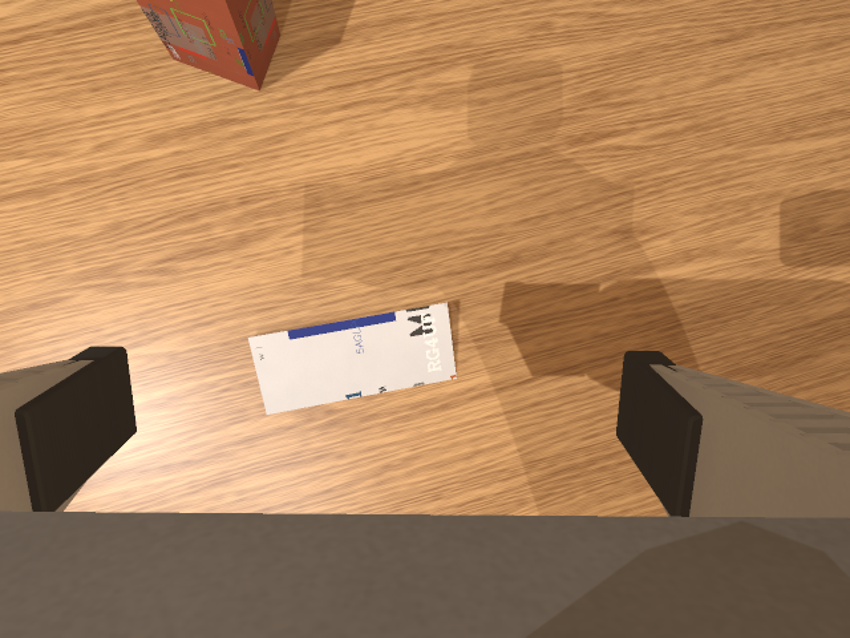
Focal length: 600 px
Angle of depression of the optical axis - 83 degrees
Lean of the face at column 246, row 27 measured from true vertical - 0 degrees
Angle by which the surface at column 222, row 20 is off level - 90 degrees
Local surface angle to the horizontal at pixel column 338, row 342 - 22 degrees
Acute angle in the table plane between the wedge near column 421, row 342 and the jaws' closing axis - 11 degrees
